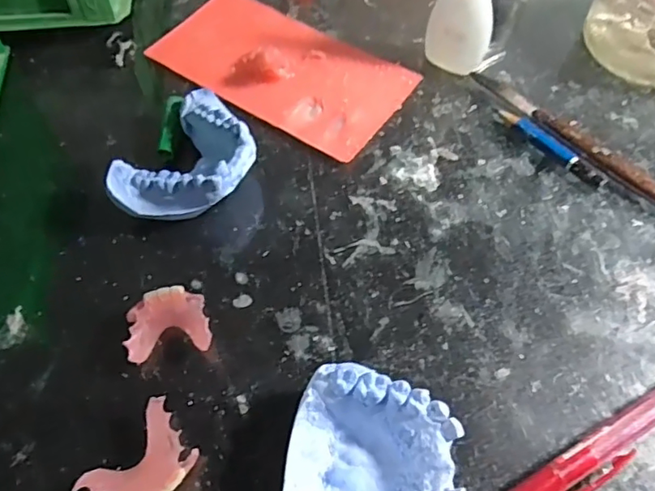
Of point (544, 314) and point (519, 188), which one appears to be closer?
point (544, 314)

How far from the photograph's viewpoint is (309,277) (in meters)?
0.253

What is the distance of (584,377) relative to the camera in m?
0.231

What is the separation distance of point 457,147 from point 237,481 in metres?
0.194

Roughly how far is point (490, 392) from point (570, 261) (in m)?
0.077

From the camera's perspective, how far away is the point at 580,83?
1.044 ft

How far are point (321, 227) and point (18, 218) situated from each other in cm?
14.8

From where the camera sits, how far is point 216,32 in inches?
13.13

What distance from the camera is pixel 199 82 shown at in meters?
0.312

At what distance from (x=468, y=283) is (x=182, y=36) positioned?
22.3 cm

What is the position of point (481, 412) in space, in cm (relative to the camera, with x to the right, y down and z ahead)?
(6.2, 6.7, 22.4)

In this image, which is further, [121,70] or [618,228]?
[121,70]

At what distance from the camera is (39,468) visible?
0.686 ft

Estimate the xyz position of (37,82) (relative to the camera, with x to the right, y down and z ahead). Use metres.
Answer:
(-0.168, -0.095, 0.316)

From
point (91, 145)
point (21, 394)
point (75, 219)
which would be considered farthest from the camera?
point (91, 145)

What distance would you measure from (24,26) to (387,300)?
25.8 centimetres

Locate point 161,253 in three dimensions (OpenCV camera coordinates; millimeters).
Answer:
(-78, 4, 259)

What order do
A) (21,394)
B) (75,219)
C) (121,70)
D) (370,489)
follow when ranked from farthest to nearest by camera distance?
(121,70) > (75,219) > (21,394) > (370,489)

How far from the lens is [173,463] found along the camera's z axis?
198 millimetres

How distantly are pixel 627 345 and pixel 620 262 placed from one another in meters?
0.042

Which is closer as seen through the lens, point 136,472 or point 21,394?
point 136,472

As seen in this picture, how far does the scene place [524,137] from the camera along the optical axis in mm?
295

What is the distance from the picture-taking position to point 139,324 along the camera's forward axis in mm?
227
